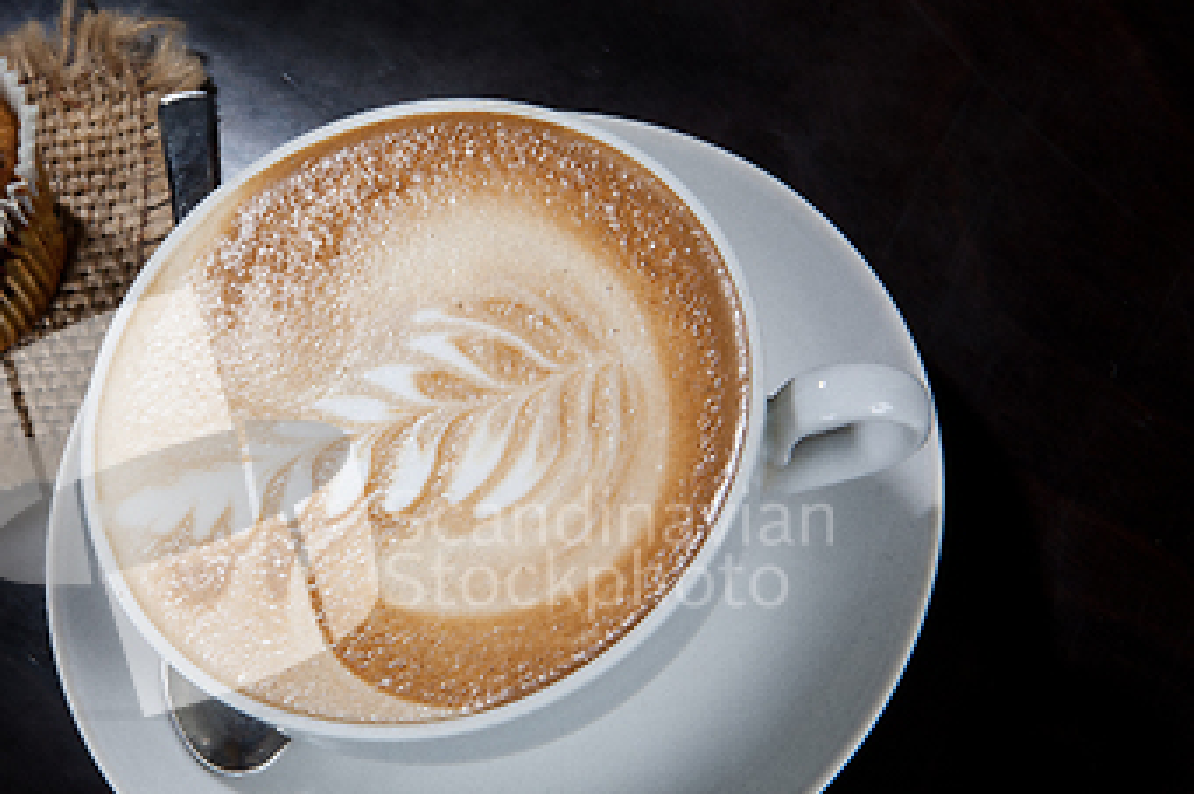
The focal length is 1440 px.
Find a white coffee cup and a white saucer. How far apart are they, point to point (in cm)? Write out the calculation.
White coffee cup: at (768, 463), depth ≈ 22.8 cm
White saucer: at (621, 764), depth ≈ 24.9 cm
Offset across the image ≈ 5.5 cm
Depth offset = 24.9 − 22.8 = 2.1 cm
Distance = √(offset across the image² + depth offset²) = √(5.5² + 2.1²) = 5.9 cm
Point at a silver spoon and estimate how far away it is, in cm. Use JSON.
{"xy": [218, 729], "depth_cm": 26.2}
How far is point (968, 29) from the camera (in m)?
0.298
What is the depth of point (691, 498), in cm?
22.6
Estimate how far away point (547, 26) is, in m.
0.310
